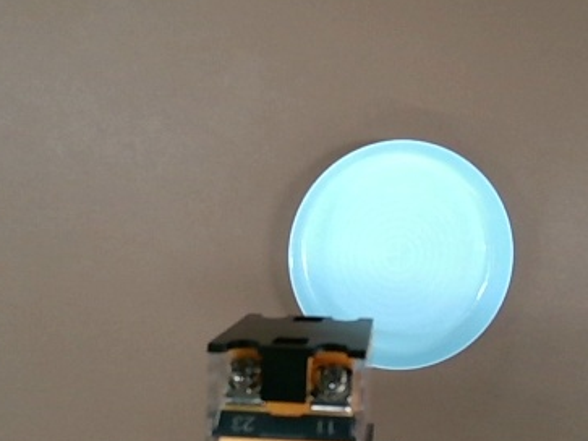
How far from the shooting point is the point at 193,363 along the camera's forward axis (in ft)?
1.664

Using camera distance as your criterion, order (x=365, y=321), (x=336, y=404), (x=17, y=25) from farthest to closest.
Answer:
(x=17, y=25), (x=365, y=321), (x=336, y=404)

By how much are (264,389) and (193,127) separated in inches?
15.66

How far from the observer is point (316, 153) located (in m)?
0.512

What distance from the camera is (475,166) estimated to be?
520 millimetres

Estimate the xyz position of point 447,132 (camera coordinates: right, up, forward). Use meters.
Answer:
(0.128, 0.073, 0.518)

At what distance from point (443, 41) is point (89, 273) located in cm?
33.9

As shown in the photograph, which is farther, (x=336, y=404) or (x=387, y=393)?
(x=387, y=393)

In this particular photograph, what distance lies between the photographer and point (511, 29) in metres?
0.520

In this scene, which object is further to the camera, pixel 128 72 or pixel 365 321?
pixel 128 72

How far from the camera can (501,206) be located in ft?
1.653

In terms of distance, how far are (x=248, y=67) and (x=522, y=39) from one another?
229 millimetres

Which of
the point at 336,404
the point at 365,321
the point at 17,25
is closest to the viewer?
the point at 336,404

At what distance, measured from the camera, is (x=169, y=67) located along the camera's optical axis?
1.656 feet

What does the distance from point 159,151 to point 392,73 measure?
0.197 meters

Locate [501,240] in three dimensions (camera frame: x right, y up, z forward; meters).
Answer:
(0.172, -0.017, 0.508)

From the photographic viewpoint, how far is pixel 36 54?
1.637 ft

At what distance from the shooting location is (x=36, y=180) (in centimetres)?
50.0

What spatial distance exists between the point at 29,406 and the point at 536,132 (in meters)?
0.469

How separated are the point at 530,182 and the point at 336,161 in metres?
0.170

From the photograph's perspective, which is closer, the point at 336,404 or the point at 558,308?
the point at 336,404

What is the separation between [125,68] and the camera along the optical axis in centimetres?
50.3

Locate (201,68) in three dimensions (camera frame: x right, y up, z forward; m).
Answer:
(-0.071, 0.117, 0.506)
